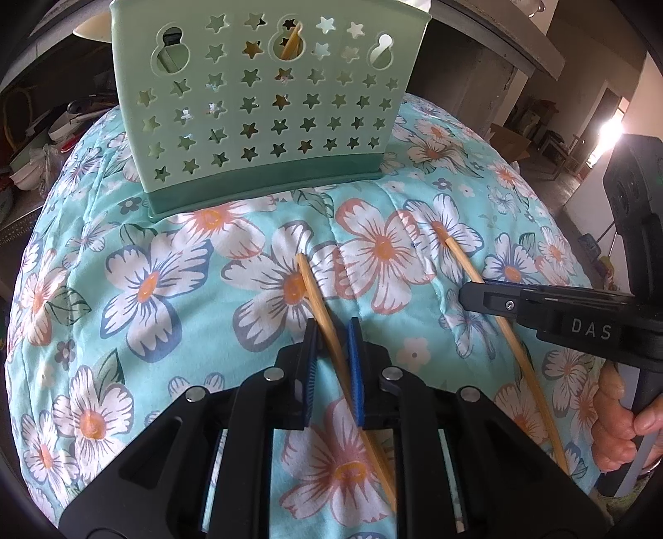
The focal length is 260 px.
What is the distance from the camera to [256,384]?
70 millimetres

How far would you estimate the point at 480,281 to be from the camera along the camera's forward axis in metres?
0.144

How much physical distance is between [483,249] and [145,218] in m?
0.235

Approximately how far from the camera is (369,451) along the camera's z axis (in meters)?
0.088

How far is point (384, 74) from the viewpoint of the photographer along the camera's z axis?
0.417 ft

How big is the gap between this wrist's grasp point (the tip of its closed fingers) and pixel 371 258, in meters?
0.046

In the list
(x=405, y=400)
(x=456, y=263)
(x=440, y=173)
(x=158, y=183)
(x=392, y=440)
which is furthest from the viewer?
(x=440, y=173)

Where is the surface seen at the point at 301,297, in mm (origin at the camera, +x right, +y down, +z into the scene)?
(-16, 17, 125)

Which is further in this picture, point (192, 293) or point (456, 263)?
point (456, 263)

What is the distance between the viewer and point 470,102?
400 mm

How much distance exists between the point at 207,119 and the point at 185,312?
0.100m

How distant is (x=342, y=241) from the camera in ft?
0.486

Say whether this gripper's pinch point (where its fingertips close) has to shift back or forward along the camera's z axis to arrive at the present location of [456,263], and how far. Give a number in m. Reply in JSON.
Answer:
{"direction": "forward", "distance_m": 0.024}

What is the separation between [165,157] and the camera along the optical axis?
0.111 metres

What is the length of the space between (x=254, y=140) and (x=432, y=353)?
0.509ft

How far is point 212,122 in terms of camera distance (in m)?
0.110

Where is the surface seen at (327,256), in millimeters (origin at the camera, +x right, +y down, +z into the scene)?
(-3, -4, 140)

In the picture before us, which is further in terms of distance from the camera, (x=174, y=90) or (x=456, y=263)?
(x=456, y=263)

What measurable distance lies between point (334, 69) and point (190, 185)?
110mm

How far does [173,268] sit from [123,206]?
0.073 m

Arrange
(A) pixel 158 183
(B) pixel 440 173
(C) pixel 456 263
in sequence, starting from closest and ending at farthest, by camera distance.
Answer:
(A) pixel 158 183, (C) pixel 456 263, (B) pixel 440 173

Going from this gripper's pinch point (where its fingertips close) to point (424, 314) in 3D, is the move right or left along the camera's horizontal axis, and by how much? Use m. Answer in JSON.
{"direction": "right", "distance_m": 0.050}

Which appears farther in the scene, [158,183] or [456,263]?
[456,263]

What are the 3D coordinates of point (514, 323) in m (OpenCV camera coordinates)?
(0.124, 0.041, 0.138)

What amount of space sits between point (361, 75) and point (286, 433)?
0.192 m

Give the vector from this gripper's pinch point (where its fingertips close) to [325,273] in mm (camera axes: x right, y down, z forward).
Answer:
(-4, -30, 4)

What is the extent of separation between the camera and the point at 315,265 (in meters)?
0.136
